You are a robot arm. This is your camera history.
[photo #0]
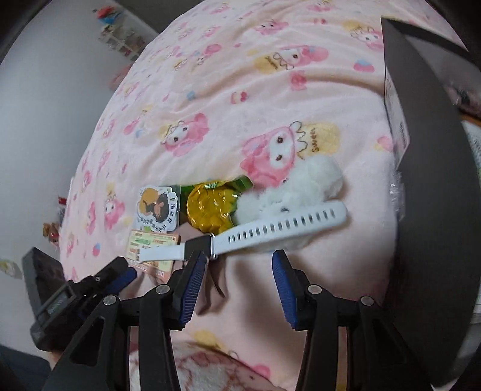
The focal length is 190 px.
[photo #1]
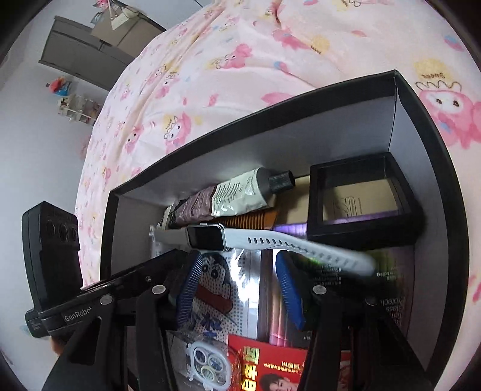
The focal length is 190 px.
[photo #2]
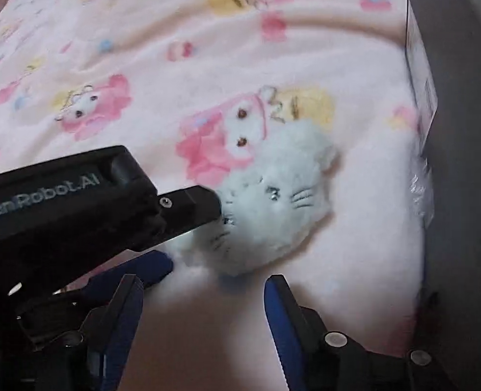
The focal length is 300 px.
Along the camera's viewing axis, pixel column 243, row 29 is 23 centimetres out.
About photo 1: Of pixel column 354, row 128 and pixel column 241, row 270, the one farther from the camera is pixel column 241, row 270.
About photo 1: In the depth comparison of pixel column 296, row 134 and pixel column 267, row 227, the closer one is pixel column 296, row 134.
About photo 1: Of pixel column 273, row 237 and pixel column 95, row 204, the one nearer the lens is pixel column 273, row 237.
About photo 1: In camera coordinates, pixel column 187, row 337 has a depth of 15 centimetres.
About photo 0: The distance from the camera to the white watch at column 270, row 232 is 13 centimetres.
